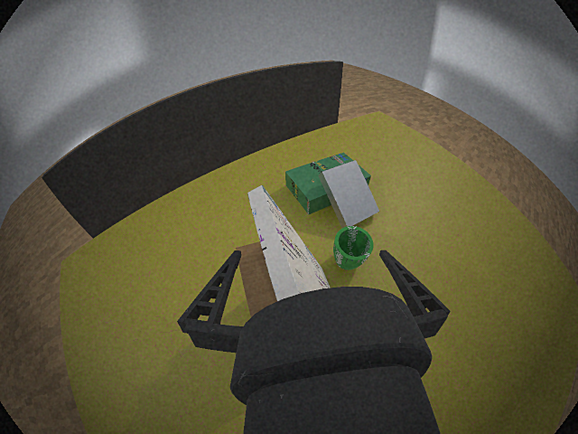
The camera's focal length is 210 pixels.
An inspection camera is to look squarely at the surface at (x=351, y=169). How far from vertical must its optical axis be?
Roughly 33 deg
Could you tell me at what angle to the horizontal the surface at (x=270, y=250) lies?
Roughly 20 deg
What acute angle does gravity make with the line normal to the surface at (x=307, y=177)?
Roughly 0 deg
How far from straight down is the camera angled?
Roughly 39 deg
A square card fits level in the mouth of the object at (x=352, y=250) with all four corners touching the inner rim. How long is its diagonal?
Roughly 4.1 cm
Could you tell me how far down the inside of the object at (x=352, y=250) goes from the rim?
Roughly 4.1 cm
